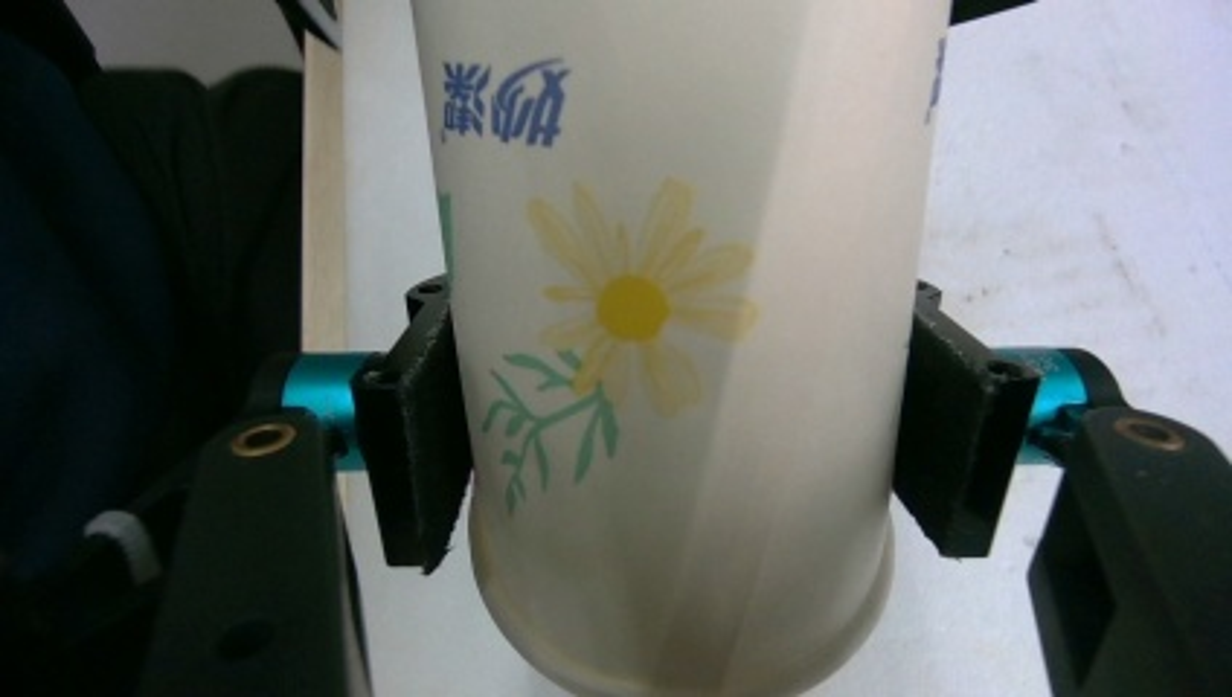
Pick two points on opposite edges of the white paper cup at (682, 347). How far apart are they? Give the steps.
Physical size ≈ 5.6 cm
Endpoints: (460, 347), (905, 347)
Size in the image = 905 - 460 = 445 px
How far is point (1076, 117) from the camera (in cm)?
24.2
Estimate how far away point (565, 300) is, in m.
0.068
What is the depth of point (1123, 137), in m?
0.241
